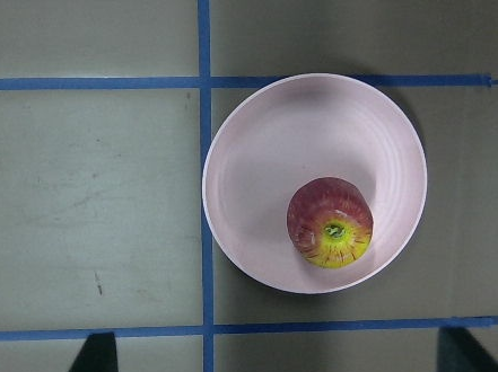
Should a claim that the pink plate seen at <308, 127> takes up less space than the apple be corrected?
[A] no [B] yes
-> [B]
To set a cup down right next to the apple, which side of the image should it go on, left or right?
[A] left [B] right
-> [B]
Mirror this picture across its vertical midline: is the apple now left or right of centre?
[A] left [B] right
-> [A]
